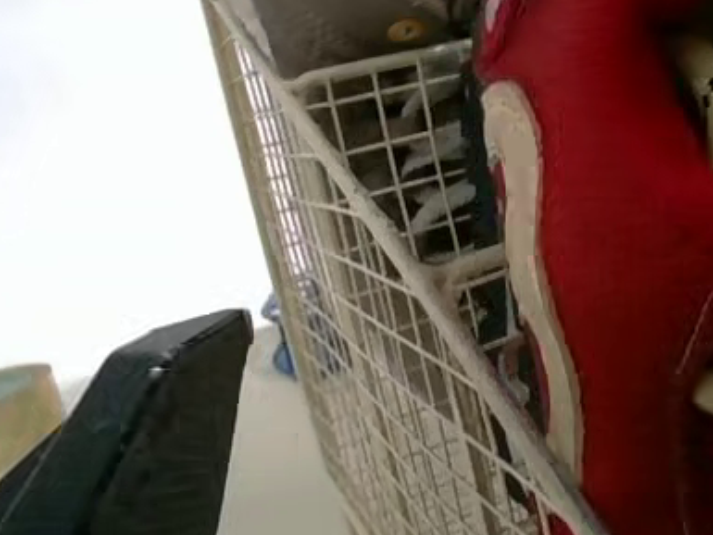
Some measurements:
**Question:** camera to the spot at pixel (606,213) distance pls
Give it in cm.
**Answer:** Roughly 7.9 cm from the viewpoint.

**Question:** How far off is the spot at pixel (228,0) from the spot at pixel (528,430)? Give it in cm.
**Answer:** That's roughly 16.3 cm.

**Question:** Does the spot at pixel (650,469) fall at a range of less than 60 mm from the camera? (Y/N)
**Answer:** N.

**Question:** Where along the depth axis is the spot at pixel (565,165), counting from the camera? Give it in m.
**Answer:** About 0.082 m from the camera.

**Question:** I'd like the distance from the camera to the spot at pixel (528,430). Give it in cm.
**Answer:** Looks like 9.4 cm.

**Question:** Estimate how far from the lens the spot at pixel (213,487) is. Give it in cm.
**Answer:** Close to 8.2 cm.

